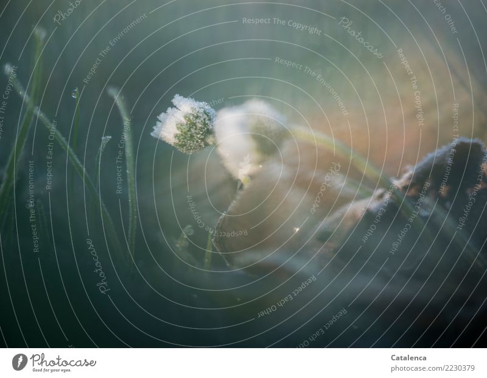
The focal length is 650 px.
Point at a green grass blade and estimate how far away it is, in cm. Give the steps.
Position in the image: (75, 164)
Edges: (15, 78), (121, 250)
Span in pixels = sqrt((121 - 15)**2 + (250 - 78)**2) = 202 px
Actual span ~ 3.7 cm
Depth = focal length * actual span / span in pixels = 650 * 3.7 / 202 = 11.9 cm
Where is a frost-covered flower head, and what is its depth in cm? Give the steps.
Position in the image: (248, 136)
Edges: (229, 171), (266, 102)
Span in pixels = sqrt((266 - 229)**2 + (171 - 102)**2) = 78 px
Actual span ~ 1.5 cm
Depth = focal length * actual span / span in pixels = 650 * 1.5 / 78 = 12.5 cm
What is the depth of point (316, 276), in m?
0.127
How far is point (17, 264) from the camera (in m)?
0.120
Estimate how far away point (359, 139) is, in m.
0.127
